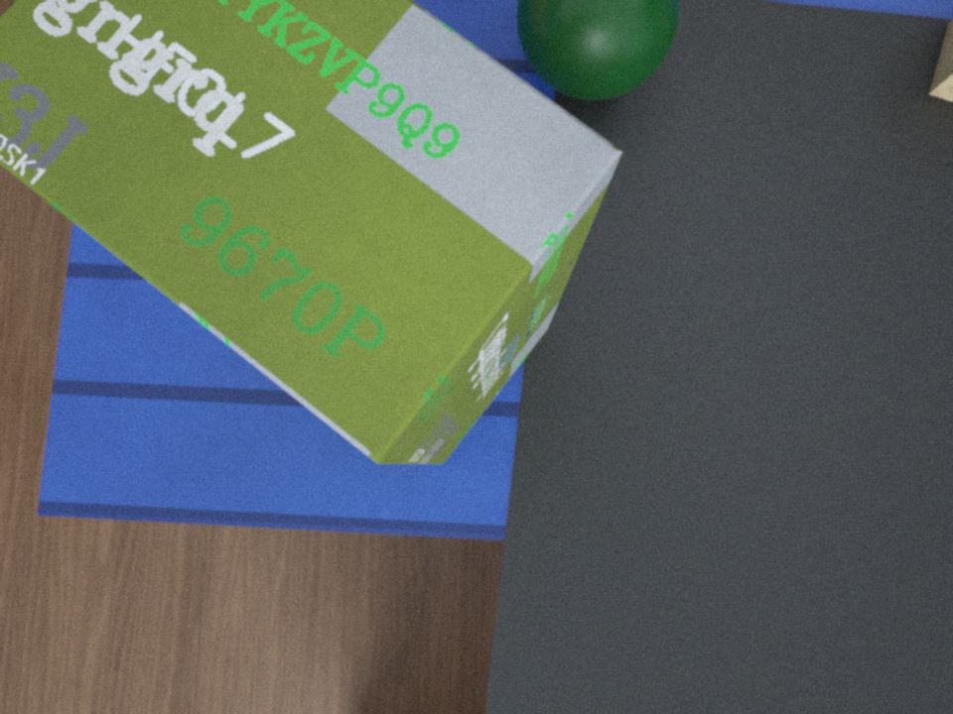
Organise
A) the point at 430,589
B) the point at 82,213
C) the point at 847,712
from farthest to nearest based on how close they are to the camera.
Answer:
the point at 430,589 → the point at 847,712 → the point at 82,213

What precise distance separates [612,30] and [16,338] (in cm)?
117.4

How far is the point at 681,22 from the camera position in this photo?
1.016 feet

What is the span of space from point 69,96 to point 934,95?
0.303 metres

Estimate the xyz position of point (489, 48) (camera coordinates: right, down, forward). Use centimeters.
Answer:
(0.5, -12.2, 31.1)

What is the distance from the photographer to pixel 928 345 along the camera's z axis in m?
0.291

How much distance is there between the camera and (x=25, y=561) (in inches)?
44.48

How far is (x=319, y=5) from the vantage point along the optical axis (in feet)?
0.423

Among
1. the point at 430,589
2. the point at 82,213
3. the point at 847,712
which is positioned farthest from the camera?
the point at 430,589

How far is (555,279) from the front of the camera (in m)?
0.175

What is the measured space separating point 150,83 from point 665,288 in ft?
0.686

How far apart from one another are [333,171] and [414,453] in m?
0.062

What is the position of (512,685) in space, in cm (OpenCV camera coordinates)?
(1.3, 11.6, 27.7)

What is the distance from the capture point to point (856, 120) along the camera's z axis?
30.3 centimetres

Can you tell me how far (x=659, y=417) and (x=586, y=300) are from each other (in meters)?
0.051

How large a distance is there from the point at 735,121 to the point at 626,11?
0.074 meters

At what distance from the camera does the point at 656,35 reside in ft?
0.860

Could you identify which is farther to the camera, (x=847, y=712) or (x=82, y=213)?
(x=847, y=712)

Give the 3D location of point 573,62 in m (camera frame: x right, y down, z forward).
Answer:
(0.033, -0.099, 0.266)

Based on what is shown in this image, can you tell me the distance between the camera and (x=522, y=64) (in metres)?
0.309

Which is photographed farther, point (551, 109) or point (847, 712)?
point (847, 712)

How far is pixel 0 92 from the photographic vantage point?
0.128 metres
